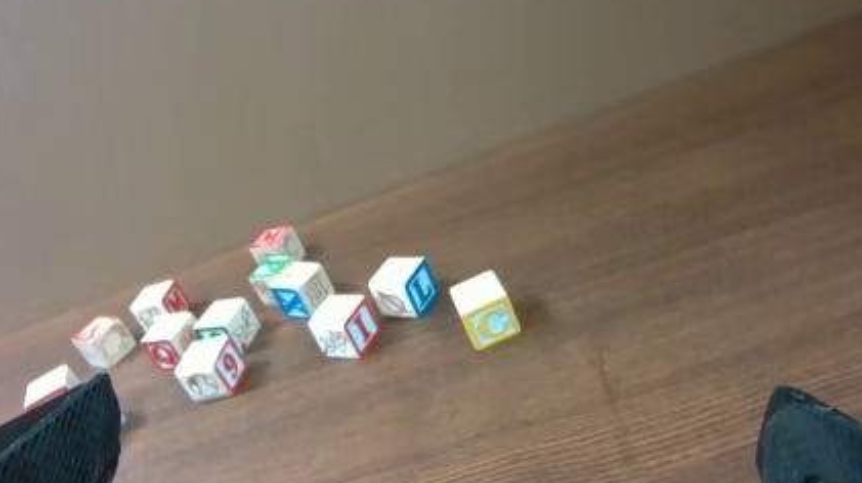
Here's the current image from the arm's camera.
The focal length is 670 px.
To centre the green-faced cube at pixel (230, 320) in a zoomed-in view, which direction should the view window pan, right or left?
left
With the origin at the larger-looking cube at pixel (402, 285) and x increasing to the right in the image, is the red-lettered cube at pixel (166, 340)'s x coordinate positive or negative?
negative
